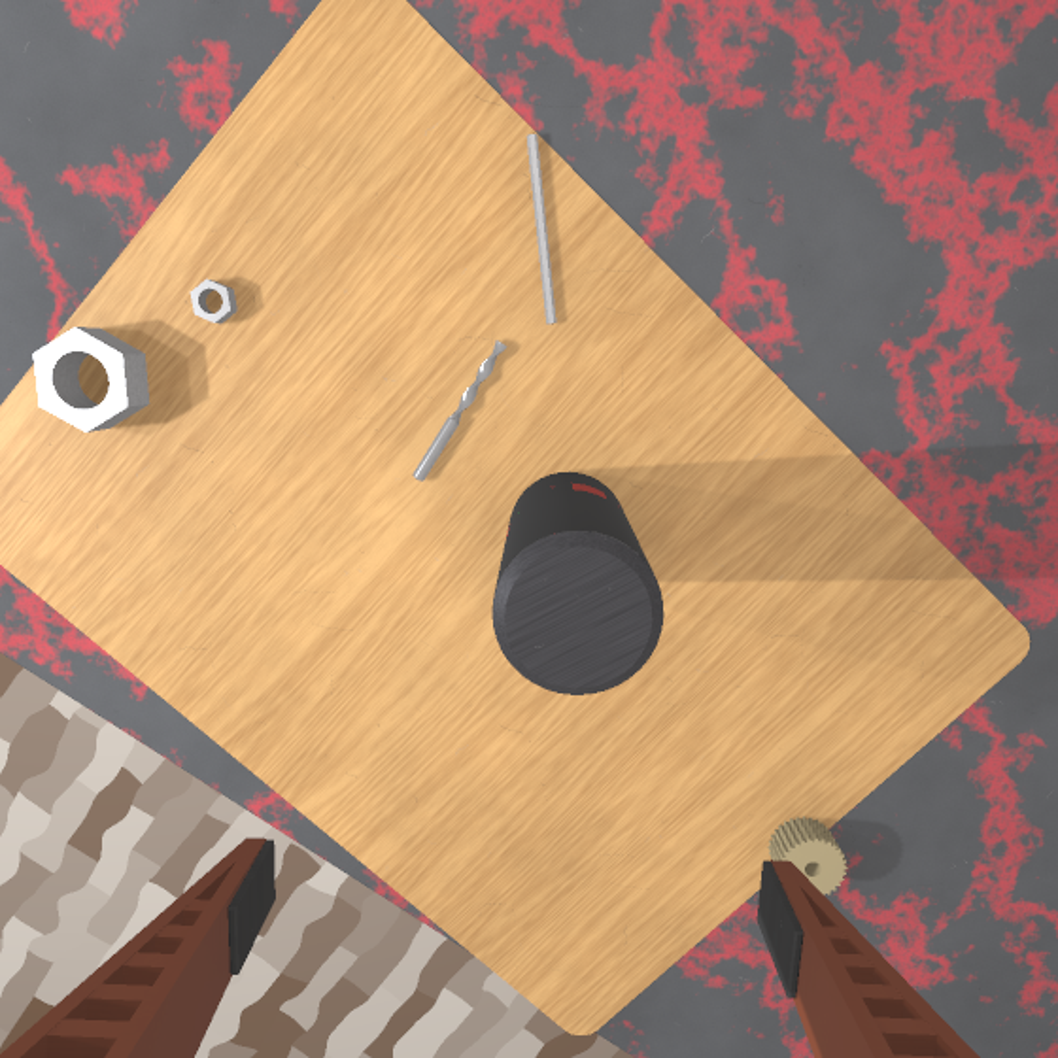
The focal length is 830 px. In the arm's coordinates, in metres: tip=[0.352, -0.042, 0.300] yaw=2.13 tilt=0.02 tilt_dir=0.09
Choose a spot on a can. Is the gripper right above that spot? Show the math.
Can: pixel (575, 588)
Spot straight below the gripper: (532, 586)
Error right in the image ≈ 0.014 m
Error up in the image ≈ 0.039 m
Image right, in the arm's axes = (cos(yaw), sin(yaw)) = (cos(2.13), sin(2.13)) = (-0.531, 0.848)
Image up, in the arm's axes = (-sin(yaw), cos(yaw)) = (-0.848, -0.531)
Move = error right × image right + error up × image up = 0.014 × (-0.531, 0.848) + 0.039 × (-0.848, -0.531) = (-0.041, -0.009) m
Target = tip + move = (0.352, -0.042) + (-0.041, -0.009) = (0.311, -0.051) m
Distance to move = √((-0.041)² + (-0.009)²) = 0.042 m
Lined up (within 0.02 m)? 0.042 ≥ 0.02, so no
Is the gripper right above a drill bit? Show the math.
Drill bit: pixel (456, 416)
Spot straight below the gripper: (532, 586)
Error right in the image ≈ -0.037 m
Error up in the image ≈ 0.079 m
Image right, in the arm's axes = (cos(yaw), sin(yaw)) = (cos(2.13), sin(2.13)) = (-0.531, 0.848)
Image up, in the arm's axes = (-sin(yaw), cos(yaw)) = (-0.848, -0.531)
Move = error right × image right + error up × image up = -0.037 × (-0.531, 0.848) + 0.079 × (-0.848, -0.531) = (-0.047, -0.073) m
Target = tip + move = (0.352, -0.042) + (-0.047, -0.073) = (0.305, -0.115) m
Distance to move = √((-0.047)² + (-0.073)²) = 0.087 m
Lined up (within 0.02 m)? 0.087 ≥ 0.02, so no
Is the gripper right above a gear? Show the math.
Gear: pixel (809, 853)
Spot straight below the gripper: (532, 586)
Error right in the image ≈ 0.136 m
Error up in the image ≈ -0.120 m
Image right, in the arm's axes = (cos(yaw), sin(yaw)) = (cos(2.13), sin(2.13)) = (-0.531, 0.848)
Image up, in the arm's axes = (-sin(yaw), cos(yaw)) = (-0.848, -0.531)
Move = error right × image right + error up × image up = 0.136 × (-0.531, 0.848) + (-0.120) × (-0.848, -0.531) = (0.030, 0.179) m
Target = tip + move = (0.352, -0.042) + (0.030, 0.179) = (0.382, 0.137) m
Distance to move = √(0.030² + 0.179²) = 0.181 m
Lined up (within 0.02 m)? 0.181 ≥ 0.02, so no
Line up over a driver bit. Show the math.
Driver bit: pixel (541, 227)
Spot straight below the gripper: (532, 586)
Error right in the image ≈ -0.003 m
Error up in the image ≈ 0.160 m
Image right, in the arm's axes = (cos(yaw), sin(yaw)) = (cos(2.13), sin(2.13)) = (-0.531, 0.848)
Image up, in the arm's axes = (-sin(yaw), cos(yaw)) = (-0.848, -0.531)
Move = error right × image right + error up × image up = -0.003 × (-0.531, 0.848) + 0.160 × (-0.848, -0.531) = (-0.134, -0.088) m
Target = tip + move = (0.352, -0.042) + (-0.134, -0.088) = (0.218, -0.130) m
Distance to move = √((-0.134)² + (-0.088)²) = 0.160 m
Lined up to begin with (within 0.02 m)? 0.160 ≥ 0.02, so no
